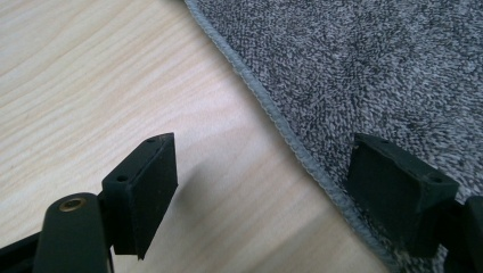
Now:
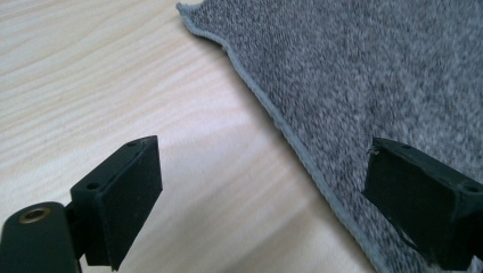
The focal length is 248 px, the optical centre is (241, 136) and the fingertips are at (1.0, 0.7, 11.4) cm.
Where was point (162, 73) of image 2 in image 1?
[137, 73]
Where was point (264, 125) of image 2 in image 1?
[264, 125]
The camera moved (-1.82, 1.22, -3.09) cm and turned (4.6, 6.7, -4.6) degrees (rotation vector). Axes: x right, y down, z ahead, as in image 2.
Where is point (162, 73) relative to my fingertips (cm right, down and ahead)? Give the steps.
Match in image 1: (137, 73)
Lens distortion: small
Without the rotation = (137, 73) rotated by (-4.6, -6.7, 4.6) degrees = (108, 81)
Disparity in x = 108 - 162 = -54 px
Pixels from centre = 108 - 241 = -133 px
Depth = (focal length · move right - pixels from centre · move ahead) / disparity = (248 · (-1.82) - (-133) · (-3.09)) / (-54) = (-451.36 - 410.97) / (-54) = -862.33 / (-54) = 16.0 cm
Right of the camera = (x - centre x) · depth / focal length = (162 - 241) · 16.0 / 248 = -5.1 cm
Down from the camera = (y - centre y) · depth / focal length = (73 - 136) · 16.0 / 248 = -4.1 cm
From the fingertips = (right, down, depth) - fingertips = (-5.1, -4.1, 16.0) - (1.0, 0.7, 11.4) = (-6.1, -4.8, 4.6) cm
Between the fingers? no
